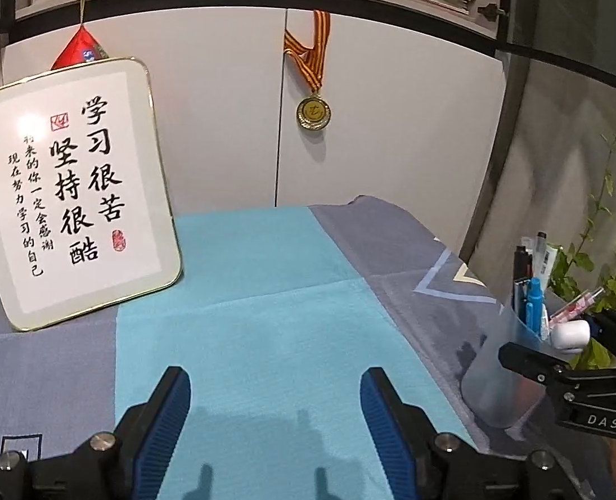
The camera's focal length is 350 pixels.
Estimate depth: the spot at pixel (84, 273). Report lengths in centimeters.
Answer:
27.0 centimeters
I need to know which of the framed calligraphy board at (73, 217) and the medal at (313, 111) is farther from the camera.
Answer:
the medal
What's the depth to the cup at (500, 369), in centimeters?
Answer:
21.1 centimeters
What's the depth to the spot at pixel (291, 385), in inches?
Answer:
9.7 inches
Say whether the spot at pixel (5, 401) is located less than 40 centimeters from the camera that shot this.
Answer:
yes
